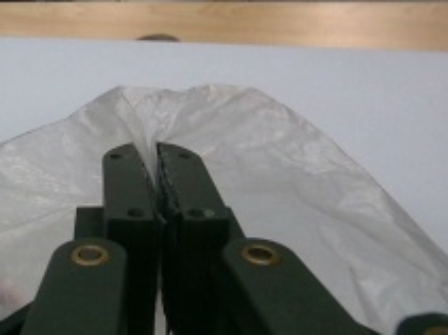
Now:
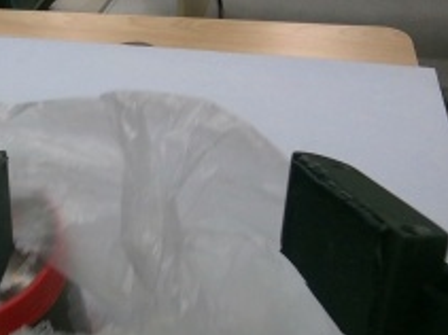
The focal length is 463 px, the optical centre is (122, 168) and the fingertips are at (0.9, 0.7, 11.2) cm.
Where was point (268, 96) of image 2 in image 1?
[321, 102]
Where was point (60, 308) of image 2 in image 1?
out of view
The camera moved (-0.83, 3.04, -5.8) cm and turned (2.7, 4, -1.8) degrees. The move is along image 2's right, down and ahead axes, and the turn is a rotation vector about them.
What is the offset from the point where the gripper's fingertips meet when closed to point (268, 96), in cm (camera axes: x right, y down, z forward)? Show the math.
Match in image 1: (321, 102)
Lens distortion: small
With the camera's turn undone = (321, 102) rotated by (-2.7, -4, 1.8) degrees = (284, 131)
Parallax in y = 131 - 96 = 35 px
Pixels from centre = 131 - 168 = -37 px
Depth = (focal length * move down - pixels from centre * move ahead) / parallax = (463 * 3.04 - (-37) * (-5.8)) / 35 = (1407.52 - 214.6) / 35 = 1192.92 / 35 = 34.1 cm
Right of the camera = (x - centre x) * depth / focal length = (268 - 122) * 34.1 / 463 = 10.8 cm
Down from the camera = (y - centre y) * depth / focal length = (96 - 168) * 34.1 / 463 = -5.3 cm
Offset = (right, down, depth) - fingertips = (10.8, -5.3, 34.1) - (0.9, 0.7, 11.2) = (9.9, -6.0, 22.9) cm
Between the fingers? no
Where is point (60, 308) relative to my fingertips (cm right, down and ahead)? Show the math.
Match in image 1: out of view, so can't triangulate
Depth by eye: about 16.1 cm
Right of the camera = (x - centre x) * depth / focal length = (60 - 122) * 16.1 / 463 = -2.2 cm
Down from the camera = (y - centre y) * depth / focal length = (308 - 168) * 16.1 / 463 = 4.9 cm
Offset = (right, down, depth) - fingertips = (-2.2, 4.9, 16.1) - (0.9, 0.7, 11.2) = (-3.1, 4.2, 4.9) cm
Between the fingers? no
